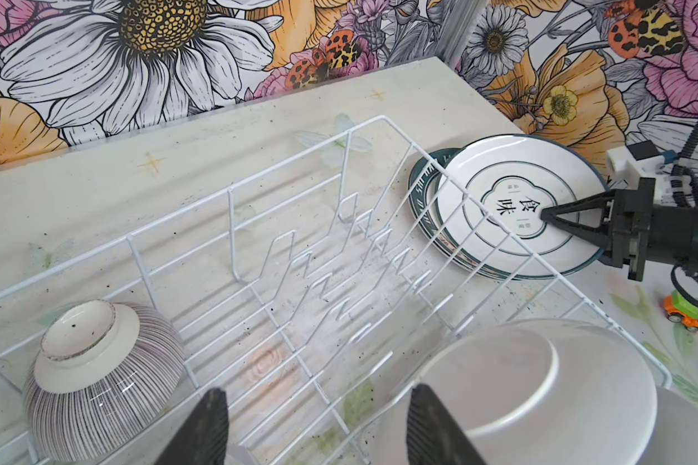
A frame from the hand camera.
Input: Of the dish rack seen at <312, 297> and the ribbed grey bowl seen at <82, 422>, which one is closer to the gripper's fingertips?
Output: The ribbed grey bowl.
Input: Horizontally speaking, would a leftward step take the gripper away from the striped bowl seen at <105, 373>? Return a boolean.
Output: False
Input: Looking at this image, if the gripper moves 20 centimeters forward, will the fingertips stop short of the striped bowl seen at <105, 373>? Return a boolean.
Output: False
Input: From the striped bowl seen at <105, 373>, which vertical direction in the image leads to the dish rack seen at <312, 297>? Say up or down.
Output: Up.
